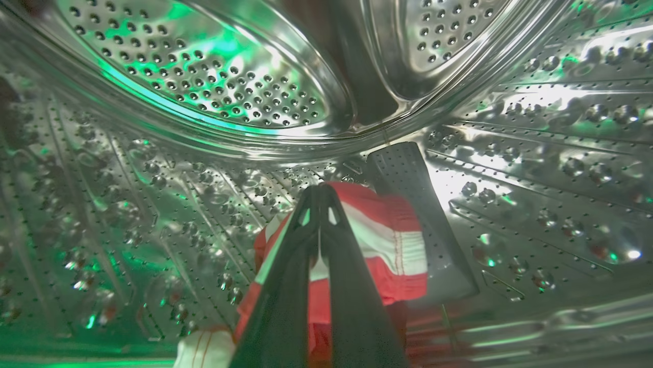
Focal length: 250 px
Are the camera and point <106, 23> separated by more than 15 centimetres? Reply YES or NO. YES
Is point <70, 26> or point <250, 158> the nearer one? point <70, 26>
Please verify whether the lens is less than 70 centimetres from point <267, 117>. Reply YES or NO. YES
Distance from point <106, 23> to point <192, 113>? ~10.4 centimetres
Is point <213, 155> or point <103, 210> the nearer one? point <103, 210>
